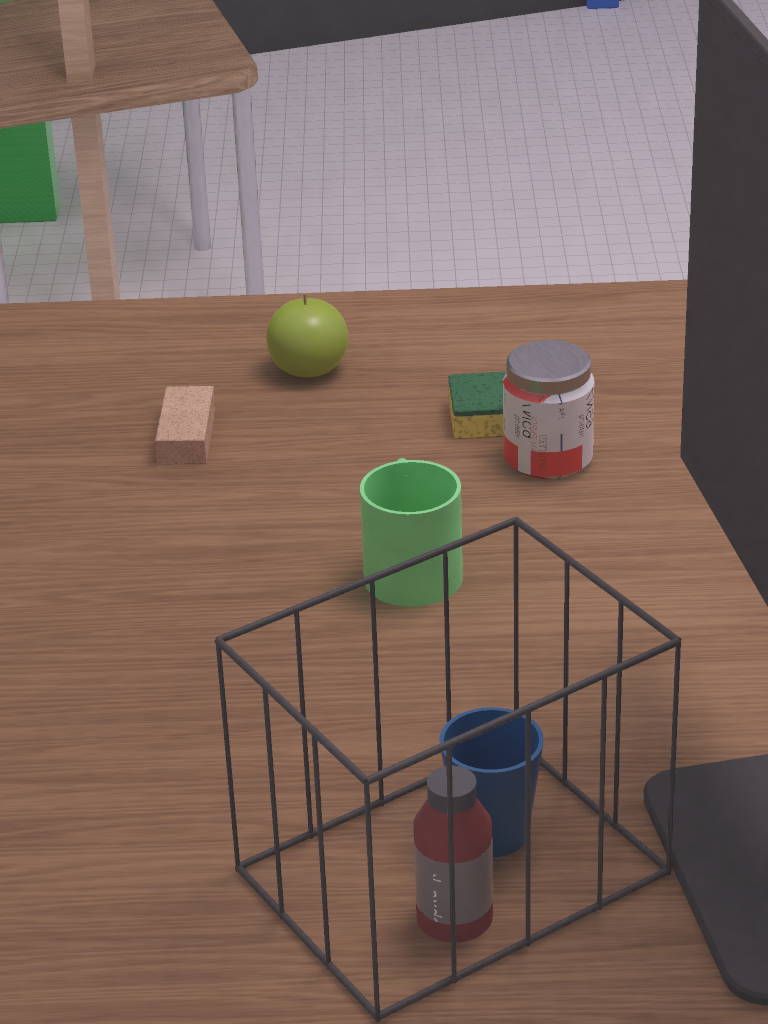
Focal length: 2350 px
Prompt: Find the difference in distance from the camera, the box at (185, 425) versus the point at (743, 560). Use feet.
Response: 1.3

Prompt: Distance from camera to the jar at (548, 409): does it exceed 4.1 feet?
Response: Yes

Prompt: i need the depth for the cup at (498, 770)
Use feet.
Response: 4.8

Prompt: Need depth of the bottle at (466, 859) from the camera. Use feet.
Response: 4.7

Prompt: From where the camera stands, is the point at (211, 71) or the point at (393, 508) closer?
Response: point at (393, 508)

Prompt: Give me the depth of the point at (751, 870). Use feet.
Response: 4.9

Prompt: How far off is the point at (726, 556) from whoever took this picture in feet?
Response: 5.9

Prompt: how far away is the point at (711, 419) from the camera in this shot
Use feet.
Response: 5.2

